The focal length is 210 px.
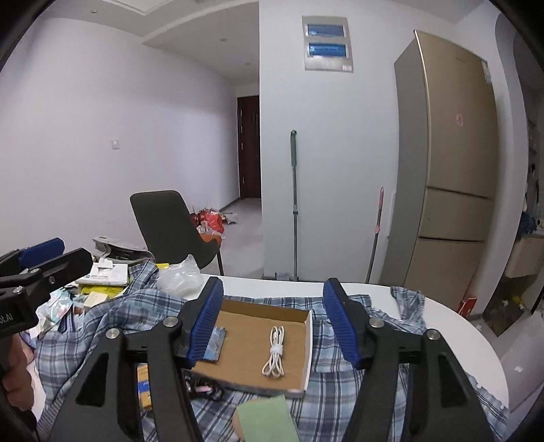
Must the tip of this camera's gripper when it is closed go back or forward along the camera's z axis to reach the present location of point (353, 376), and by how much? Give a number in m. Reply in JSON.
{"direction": "forward", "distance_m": 0.138}

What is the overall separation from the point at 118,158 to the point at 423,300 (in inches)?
84.70

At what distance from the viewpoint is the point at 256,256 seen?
7.232 feet

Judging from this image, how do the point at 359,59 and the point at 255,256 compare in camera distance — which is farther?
the point at 255,256

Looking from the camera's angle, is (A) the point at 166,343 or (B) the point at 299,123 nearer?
(A) the point at 166,343

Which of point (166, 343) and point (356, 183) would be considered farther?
point (356, 183)

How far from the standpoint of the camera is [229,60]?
2235 mm

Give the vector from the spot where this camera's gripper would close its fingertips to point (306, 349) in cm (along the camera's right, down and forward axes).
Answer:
(6.2, 18.5, 19.8)

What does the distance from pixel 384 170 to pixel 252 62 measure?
2594mm

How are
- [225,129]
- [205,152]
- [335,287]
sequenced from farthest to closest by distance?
[225,129]
[205,152]
[335,287]

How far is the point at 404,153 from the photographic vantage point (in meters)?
1.016

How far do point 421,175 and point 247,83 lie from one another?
3.873 m

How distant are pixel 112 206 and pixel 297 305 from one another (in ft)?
5.781

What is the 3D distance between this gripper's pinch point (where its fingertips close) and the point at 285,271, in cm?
153.6

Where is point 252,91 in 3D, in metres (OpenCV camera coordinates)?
(-0.365, -2.678, 3.507)

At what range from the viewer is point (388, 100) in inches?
39.91

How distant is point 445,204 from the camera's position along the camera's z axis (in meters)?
0.728

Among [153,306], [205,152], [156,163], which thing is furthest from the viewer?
[205,152]

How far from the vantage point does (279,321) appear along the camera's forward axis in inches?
15.90

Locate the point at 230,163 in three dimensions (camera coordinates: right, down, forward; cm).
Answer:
(-76.6, -119.5, 374.4)

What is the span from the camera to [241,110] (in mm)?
3704

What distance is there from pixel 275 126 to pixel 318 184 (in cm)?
48.3

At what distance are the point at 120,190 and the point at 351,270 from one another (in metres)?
2.056

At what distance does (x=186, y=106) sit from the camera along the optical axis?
223.1 centimetres

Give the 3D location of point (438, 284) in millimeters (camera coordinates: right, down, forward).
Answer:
(941, 320, 861)

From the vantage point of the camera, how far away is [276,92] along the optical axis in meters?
1.185

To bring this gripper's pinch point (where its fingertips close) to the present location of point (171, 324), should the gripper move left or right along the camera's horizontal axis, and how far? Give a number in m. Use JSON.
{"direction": "left", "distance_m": 0.042}
